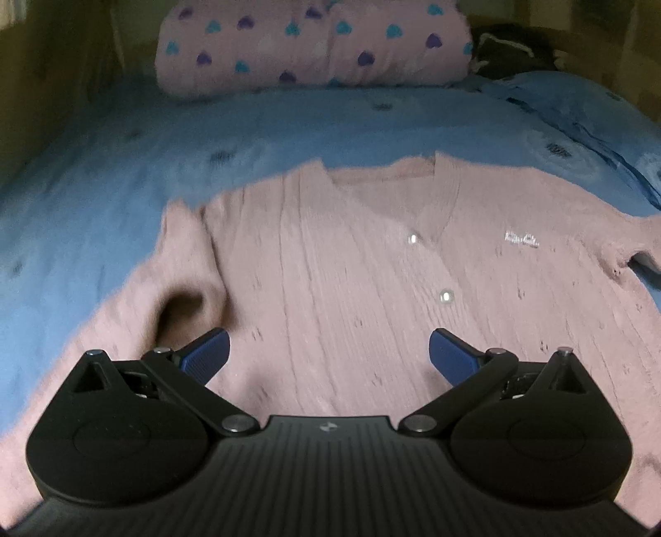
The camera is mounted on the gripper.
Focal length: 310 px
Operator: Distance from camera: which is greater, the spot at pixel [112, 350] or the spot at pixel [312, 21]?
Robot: the spot at pixel [312, 21]
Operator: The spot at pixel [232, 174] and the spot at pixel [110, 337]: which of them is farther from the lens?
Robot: the spot at pixel [232, 174]
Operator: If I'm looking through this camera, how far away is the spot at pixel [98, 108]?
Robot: 35 in
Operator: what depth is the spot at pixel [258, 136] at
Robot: 19 in
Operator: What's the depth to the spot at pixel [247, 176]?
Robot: 15 in
